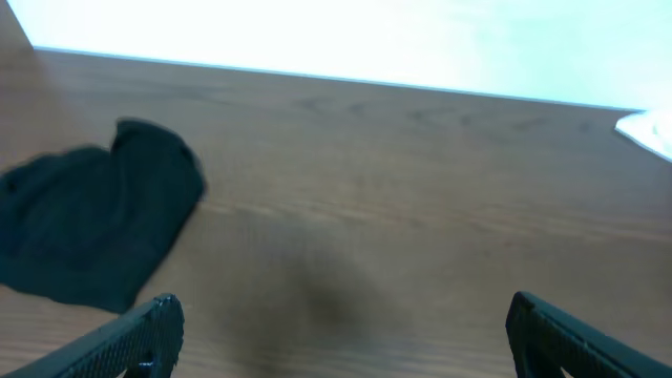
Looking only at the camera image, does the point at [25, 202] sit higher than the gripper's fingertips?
Yes

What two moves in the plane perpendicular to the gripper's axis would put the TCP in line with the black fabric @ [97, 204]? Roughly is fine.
0.25 metres left / 0.10 metres down

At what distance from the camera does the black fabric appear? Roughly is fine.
Approximately 0.36 metres

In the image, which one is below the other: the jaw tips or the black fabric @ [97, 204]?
The jaw tips

